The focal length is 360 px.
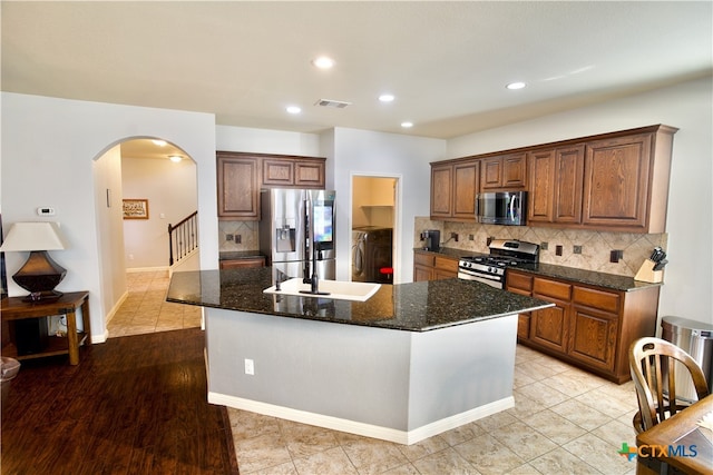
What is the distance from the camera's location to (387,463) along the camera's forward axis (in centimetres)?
214

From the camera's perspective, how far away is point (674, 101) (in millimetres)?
3135

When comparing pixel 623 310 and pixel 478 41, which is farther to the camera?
pixel 623 310

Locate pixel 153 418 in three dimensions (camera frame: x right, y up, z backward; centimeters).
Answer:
(-145, -130, -256)

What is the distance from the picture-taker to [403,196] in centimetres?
548

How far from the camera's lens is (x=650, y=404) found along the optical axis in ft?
4.98

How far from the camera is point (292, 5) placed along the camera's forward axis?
1908 mm

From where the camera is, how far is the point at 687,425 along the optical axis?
1353 mm

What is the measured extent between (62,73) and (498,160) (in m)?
4.45

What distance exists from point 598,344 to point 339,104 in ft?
11.1

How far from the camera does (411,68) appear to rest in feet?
9.08

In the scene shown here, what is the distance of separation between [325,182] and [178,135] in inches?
76.7

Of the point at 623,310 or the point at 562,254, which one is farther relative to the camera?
the point at 562,254

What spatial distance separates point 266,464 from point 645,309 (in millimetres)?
3363

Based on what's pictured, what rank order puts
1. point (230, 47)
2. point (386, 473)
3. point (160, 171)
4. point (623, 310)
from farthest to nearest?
point (160, 171)
point (623, 310)
point (230, 47)
point (386, 473)

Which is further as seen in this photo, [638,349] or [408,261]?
[408,261]

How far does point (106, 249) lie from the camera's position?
454 centimetres

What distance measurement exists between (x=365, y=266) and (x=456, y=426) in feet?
13.5

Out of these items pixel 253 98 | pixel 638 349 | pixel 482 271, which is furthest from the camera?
pixel 482 271

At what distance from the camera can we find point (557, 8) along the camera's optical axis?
1.93 metres

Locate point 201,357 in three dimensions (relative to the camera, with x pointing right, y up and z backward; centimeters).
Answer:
(-156, -121, -361)

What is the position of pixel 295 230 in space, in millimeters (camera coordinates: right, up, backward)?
(-763, 84, -4504)

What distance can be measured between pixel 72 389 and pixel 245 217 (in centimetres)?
249
